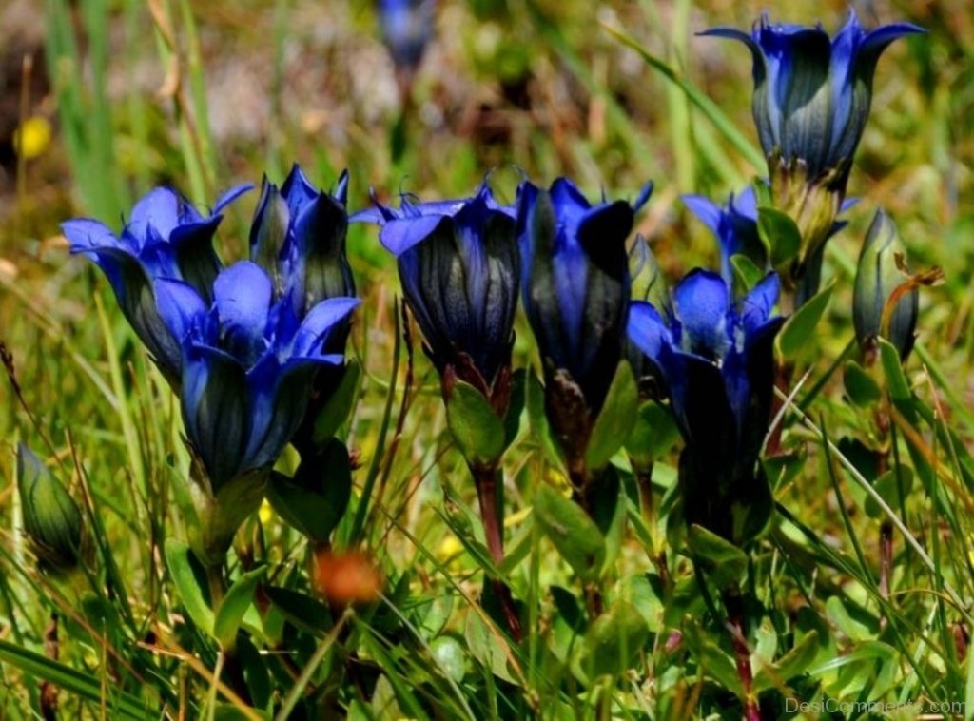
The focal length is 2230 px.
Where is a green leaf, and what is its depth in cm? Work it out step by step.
Pixel: (697, 102)
Edge pixels: (608, 28), (764, 162)
Span in pixels = sqrt((764 - 608)**2 + (162 - 28)**2) = 206 px
Physical span ~ 3.9 cm
Depth = focal length * physical span / span in pixels = 2230 * 3.9 / 206 = 42.2 cm
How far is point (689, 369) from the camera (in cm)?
29.6
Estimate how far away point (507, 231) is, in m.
0.302
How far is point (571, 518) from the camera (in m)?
0.295
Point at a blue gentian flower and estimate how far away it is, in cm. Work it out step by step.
Pixel: (812, 112)
Edge pixels: (801, 274), (818, 27)
Span in pixels = sqrt((818 - 801)**2 + (274 - 27)**2) = 248 px
Physical span ~ 3.9 cm
Depth = focal length * physical span / span in pixels = 2230 * 3.9 / 248 = 35.1 cm
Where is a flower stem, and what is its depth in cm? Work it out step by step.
Pixel: (496, 537)
Edge pixels: (484, 468), (516, 641)
Span in pixels = sqrt((516 - 484)**2 + (641 - 468)**2) = 176 px
Physical span ~ 2.5 cm
Depth = focal length * physical span / span in pixels = 2230 * 2.5 / 176 = 31.7 cm
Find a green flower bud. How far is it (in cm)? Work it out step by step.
Pixel: (884, 290)
Edge pixels: (878, 210), (903, 359)
Span in pixels = sqrt((903 - 878)**2 + (359 - 210)**2) = 151 px
Physical span ~ 2.4 cm
Depth = focal length * physical span / span in pixels = 2230 * 2.4 / 151 = 35.4 cm
